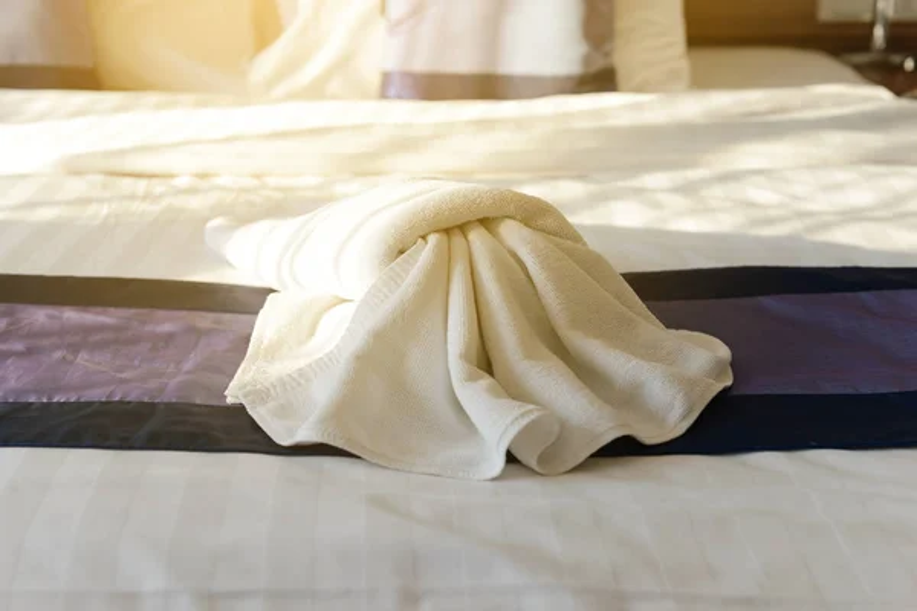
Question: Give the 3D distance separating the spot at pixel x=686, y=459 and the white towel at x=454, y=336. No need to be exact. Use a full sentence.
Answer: The estimated distance from the white towel at x=454, y=336 to the spot at pixel x=686, y=459 is 0.2 metres.

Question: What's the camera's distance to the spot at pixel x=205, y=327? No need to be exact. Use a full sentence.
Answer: The range from the camera to the spot at pixel x=205, y=327 is 1.8 metres.

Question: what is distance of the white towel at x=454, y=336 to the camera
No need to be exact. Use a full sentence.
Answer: Seen from the camera, the white towel at x=454, y=336 lies at a depth of 1.7 metres.

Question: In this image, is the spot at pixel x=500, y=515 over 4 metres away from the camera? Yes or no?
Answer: no

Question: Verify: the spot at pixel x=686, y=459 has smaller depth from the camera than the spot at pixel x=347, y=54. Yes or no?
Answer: yes

